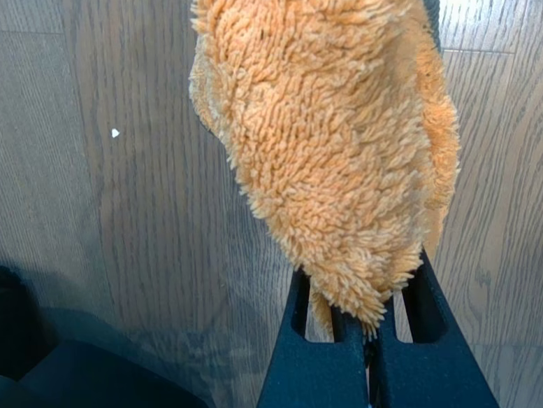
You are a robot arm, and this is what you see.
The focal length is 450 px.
Please compute the straight-line distance between the point at (179,301) and the point at (496,164). In millimetres, please. Return JSON.
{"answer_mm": 346}

Between the point at (537,39) and the point at (481,61), what's the distance, in millimetres? Return JSON.
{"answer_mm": 46}

If I drew a straight line from the point at (110,303) to the point at (192,299), how long would it be, in millimetres? Return JSON.
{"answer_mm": 90}

Where along the depth axis is the point at (537,39), counting from the camera, in millimetres? Return JSON.
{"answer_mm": 346}

Depth comparison between the point at (496,164) and the point at (179,301): which is farther? Return JSON.
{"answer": "point at (179,301)"}

If I'm looking through this camera, how far away is the point at (192,299), in millimetres? Return JSON.
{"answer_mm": 486}

Report the depth value at the point at (170,186). In millimetres, please. Return JSON.
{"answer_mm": 435}

